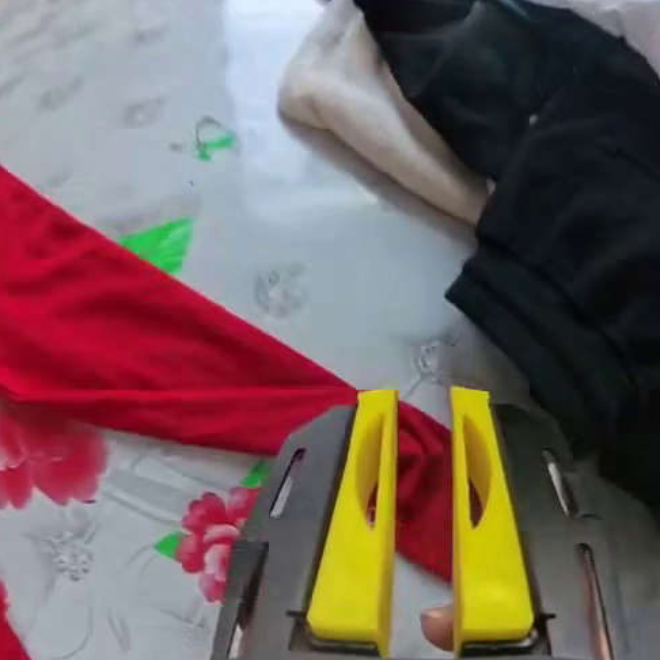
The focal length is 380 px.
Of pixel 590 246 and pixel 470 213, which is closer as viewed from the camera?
pixel 590 246

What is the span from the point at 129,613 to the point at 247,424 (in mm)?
164

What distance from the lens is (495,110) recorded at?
0.876ft

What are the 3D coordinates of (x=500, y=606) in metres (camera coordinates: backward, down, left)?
(-0.049, 0.047, -0.028)

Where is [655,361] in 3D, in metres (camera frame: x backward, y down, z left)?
(-0.155, 0.010, -0.172)

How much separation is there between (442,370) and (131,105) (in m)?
0.384

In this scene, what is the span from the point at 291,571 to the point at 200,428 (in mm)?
195

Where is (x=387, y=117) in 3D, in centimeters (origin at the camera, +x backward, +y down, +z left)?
(-30.3, -18.2, -4.2)

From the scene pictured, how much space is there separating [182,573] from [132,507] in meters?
0.056

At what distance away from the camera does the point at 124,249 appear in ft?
0.897

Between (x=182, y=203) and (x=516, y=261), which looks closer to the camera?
(x=516, y=261)

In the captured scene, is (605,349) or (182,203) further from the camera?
(182,203)

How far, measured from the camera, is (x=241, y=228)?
29.1 cm

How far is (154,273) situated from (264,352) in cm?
10.2

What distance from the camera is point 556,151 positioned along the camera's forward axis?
0.205 meters

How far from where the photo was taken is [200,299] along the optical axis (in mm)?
262

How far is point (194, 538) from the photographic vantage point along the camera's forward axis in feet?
0.732

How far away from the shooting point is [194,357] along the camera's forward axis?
0.841 ft

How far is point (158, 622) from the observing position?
20.2cm

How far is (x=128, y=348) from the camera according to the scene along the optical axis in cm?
25.6

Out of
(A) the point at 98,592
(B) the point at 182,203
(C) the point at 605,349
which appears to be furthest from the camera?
(B) the point at 182,203

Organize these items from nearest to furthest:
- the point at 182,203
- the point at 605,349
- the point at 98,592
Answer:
the point at 605,349 → the point at 98,592 → the point at 182,203

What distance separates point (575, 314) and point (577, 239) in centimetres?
4.5
